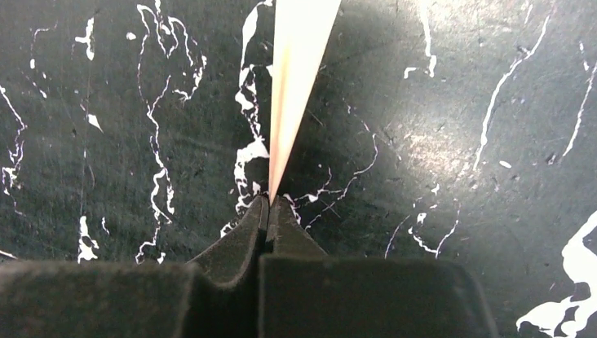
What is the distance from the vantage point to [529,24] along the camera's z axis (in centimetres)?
11.4

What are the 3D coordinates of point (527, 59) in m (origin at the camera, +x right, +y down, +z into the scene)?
(0.076, -0.036, 0.117)

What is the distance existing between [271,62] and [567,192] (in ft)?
0.391

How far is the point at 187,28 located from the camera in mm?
132

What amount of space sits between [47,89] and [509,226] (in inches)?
7.92

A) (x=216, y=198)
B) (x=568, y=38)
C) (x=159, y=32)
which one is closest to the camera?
(x=568, y=38)

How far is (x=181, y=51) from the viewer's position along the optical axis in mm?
135

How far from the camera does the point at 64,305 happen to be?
3.0 cm

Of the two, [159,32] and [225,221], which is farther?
[225,221]

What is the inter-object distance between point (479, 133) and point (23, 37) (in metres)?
0.187

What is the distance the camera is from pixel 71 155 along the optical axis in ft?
0.531

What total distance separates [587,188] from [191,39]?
0.512ft

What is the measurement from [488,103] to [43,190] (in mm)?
203

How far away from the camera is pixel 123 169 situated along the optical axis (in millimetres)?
159

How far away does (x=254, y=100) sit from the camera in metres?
0.138

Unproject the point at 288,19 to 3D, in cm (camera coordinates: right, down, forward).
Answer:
(-0.4, -5.3, 12.4)

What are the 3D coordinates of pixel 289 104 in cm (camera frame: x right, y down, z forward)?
(-0.4, -2.4, 13.4)

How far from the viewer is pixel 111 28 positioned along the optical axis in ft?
0.446

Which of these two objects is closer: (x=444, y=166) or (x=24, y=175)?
(x=444, y=166)

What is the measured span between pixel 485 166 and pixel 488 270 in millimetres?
46

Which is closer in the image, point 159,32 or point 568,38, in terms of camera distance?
point 568,38

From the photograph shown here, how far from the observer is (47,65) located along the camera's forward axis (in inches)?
5.77

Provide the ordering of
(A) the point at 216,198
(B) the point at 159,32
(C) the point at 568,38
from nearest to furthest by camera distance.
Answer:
1. (C) the point at 568,38
2. (B) the point at 159,32
3. (A) the point at 216,198
